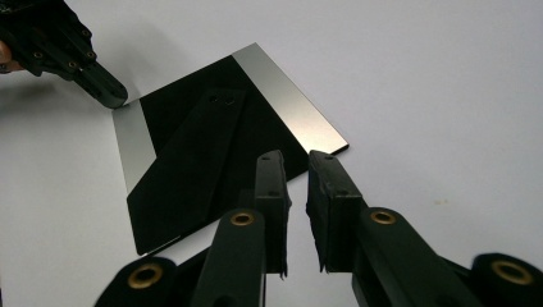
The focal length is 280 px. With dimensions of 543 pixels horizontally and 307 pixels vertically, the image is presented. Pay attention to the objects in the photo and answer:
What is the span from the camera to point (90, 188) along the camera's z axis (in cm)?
22.5

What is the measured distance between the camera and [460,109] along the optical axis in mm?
202

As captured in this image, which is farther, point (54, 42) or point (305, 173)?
point (54, 42)

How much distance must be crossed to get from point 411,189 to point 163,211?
6.59 inches

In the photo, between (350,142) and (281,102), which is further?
(281,102)

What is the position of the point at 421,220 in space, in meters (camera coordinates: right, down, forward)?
(0.090, 0.040, 0.165)

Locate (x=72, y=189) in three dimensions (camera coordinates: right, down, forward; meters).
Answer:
(-0.164, 0.030, 0.228)

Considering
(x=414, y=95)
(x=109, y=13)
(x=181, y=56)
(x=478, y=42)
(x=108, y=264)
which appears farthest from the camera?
(x=109, y=13)

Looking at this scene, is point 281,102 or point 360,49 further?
point 360,49

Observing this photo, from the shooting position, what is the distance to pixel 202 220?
18.6cm

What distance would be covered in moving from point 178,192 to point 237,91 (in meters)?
0.104

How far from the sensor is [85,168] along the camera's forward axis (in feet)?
0.784

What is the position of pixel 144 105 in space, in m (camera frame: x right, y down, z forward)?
(-0.123, -0.046, 0.268)

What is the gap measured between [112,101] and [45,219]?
11.2 cm

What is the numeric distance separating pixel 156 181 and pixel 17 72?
0.295m

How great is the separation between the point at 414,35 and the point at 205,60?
206mm

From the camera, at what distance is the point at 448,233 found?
15.8 cm

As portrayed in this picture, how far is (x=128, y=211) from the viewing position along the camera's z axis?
203 millimetres

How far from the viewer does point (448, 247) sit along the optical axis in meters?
0.154

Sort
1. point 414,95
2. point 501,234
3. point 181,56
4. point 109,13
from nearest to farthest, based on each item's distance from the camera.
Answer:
point 501,234 < point 414,95 < point 181,56 < point 109,13

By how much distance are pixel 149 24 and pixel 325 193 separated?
14.61 inches

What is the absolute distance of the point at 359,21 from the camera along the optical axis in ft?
0.931

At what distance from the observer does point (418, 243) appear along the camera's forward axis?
0.060 m
